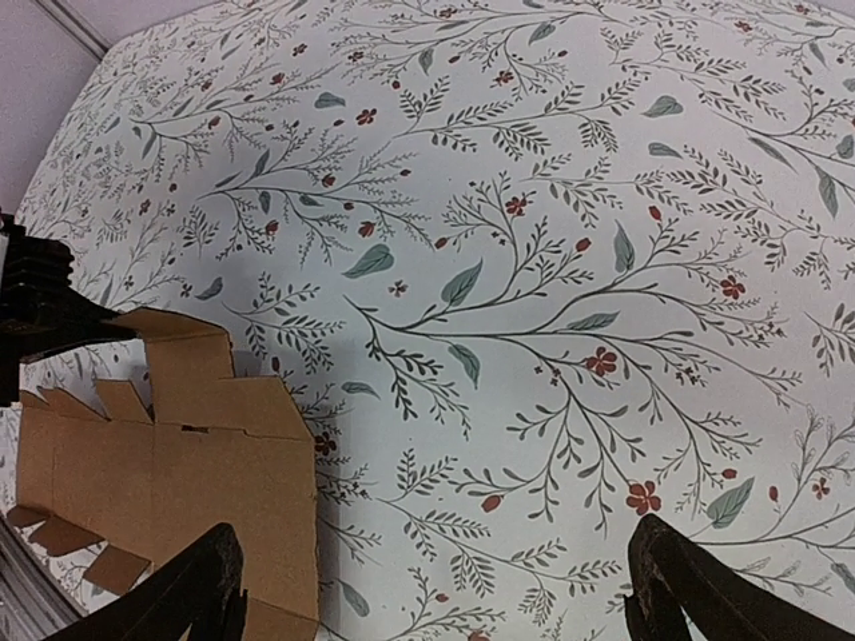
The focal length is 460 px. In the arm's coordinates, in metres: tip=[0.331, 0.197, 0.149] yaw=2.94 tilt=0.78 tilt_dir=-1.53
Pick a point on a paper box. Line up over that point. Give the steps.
Paper box: at (138, 481)
Where the gripper would land: (497, 501)
Gap right in the image ≈ -0.265 m
Gap up in the image ≈ -0.002 m
Image right, in the arm's axes = (cos(yaw), sin(yaw)) = (cos(2.94), sin(2.94)) = (-0.980, 0.200)
Image up, in the arm's axes = (-sin(yaw), cos(yaw)) = (-0.200, -0.980)
Move = gap right × image right + gap up × image up = -0.265 × (-0.980, 0.200) + (-0.002) × (-0.200, -0.980) = (0.260, -0.051) m
New position = tip + move = (0.331, 0.197) + (0.260, -0.051) = (0.591, 0.146) m
Distance to move = √(0.260² + (-0.051)²) = 0.265 m
Already lined up (within 0.02 m)? 0.265 ≥ 0.02, so no
